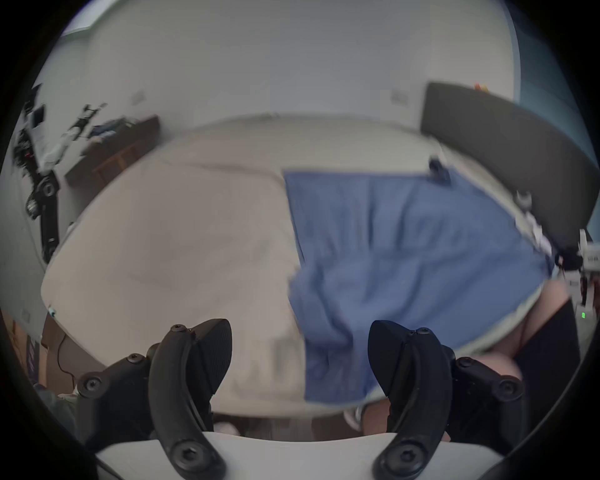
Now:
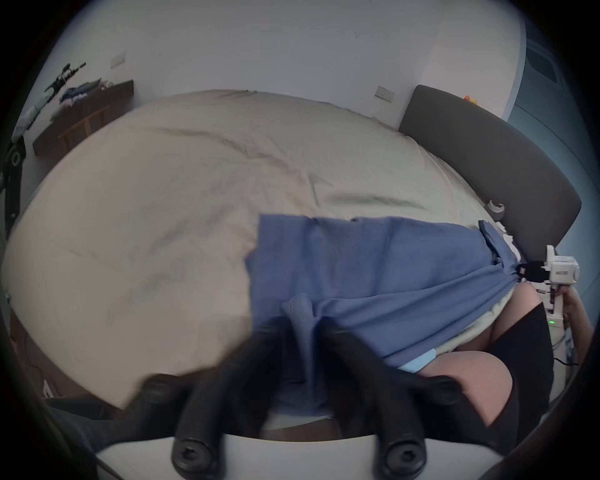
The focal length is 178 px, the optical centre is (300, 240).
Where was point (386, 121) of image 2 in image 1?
[406, 123]
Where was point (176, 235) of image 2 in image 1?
[234, 261]
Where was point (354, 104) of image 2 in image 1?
[372, 112]
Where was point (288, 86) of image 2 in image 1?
[306, 104]
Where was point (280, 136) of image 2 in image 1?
[308, 162]
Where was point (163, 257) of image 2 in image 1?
[225, 278]
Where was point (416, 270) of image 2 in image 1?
[436, 275]
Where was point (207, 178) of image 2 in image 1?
[252, 210]
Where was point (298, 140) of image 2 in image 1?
[324, 164]
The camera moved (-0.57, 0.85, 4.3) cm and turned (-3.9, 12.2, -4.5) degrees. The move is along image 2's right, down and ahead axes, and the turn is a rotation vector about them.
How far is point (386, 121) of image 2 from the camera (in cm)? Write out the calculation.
Match in image 1: (406, 123)
Lens distortion: too large to triangulate
Depth ≈ 119.6 cm
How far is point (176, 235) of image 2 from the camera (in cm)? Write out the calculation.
Match in image 1: (234, 261)
Lens distortion: too large to triangulate
Depth ≈ 14.6 cm
